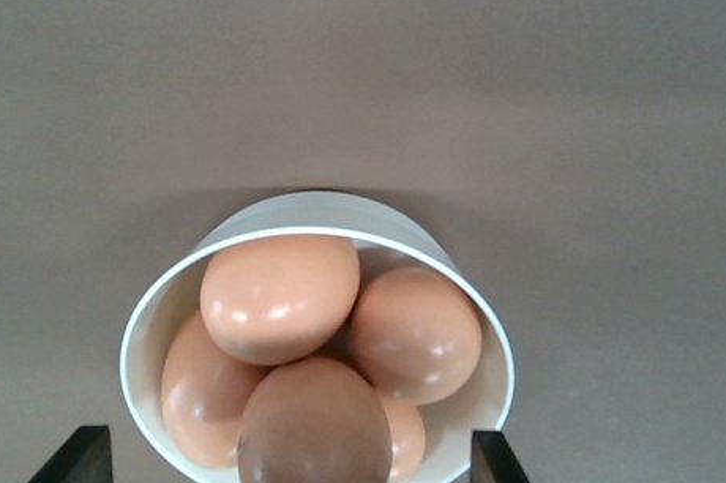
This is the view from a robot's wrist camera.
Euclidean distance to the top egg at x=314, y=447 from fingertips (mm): 14
